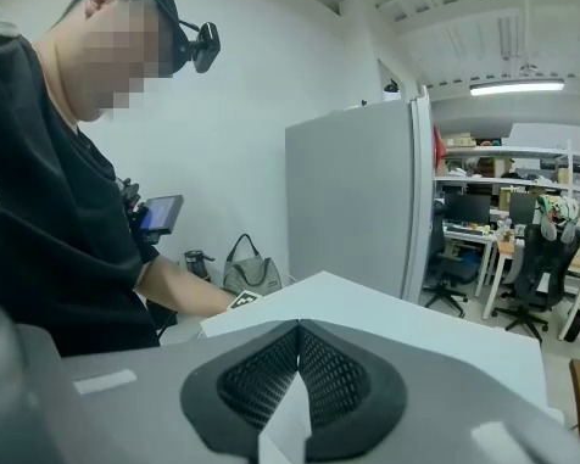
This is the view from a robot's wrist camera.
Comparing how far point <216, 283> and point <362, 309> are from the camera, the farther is point <216, 283>.
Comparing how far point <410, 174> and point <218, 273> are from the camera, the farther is point <218, 273>.
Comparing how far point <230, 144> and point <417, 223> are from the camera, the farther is point <230, 144>.
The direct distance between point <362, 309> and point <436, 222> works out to 1928 millimeters.
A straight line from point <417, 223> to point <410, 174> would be 133 millimeters long.
